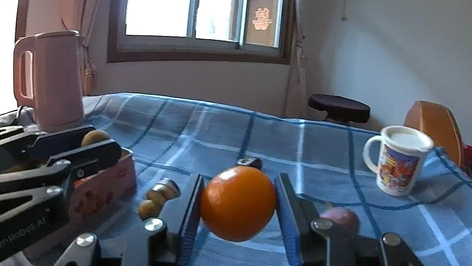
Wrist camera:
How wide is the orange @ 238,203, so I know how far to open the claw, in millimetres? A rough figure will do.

Approx. 38 millimeters

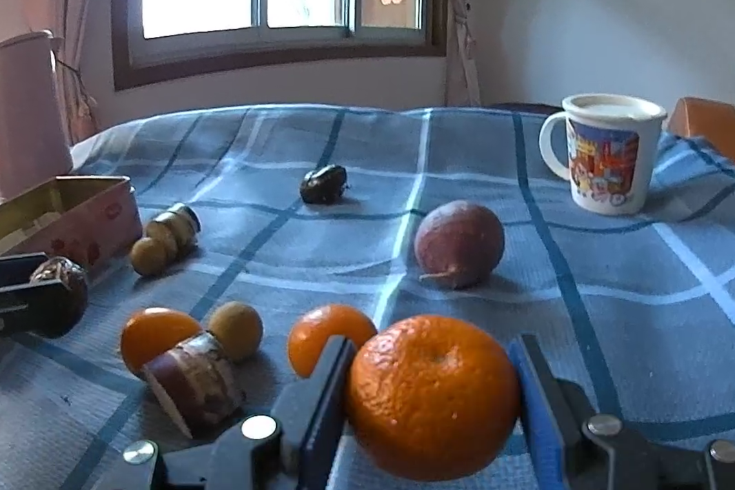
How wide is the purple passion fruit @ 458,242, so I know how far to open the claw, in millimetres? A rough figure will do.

Approx. 50 millimeters

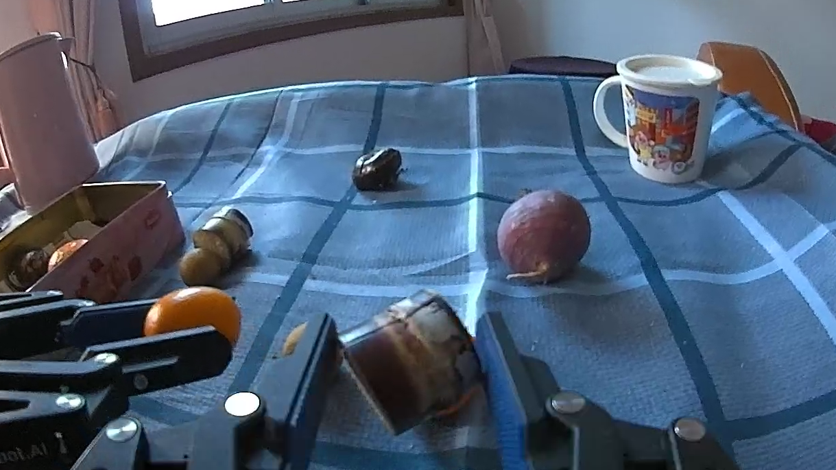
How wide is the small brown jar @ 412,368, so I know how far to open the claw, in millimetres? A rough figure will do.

Approx. 32 millimeters

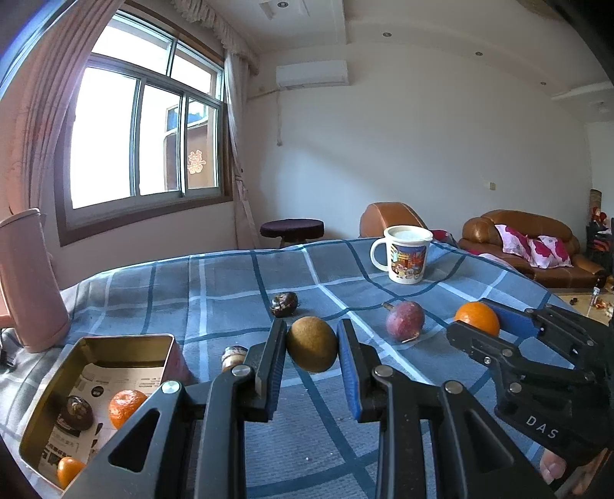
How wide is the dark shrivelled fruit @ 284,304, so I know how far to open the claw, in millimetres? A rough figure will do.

Approx. 43 millimeters

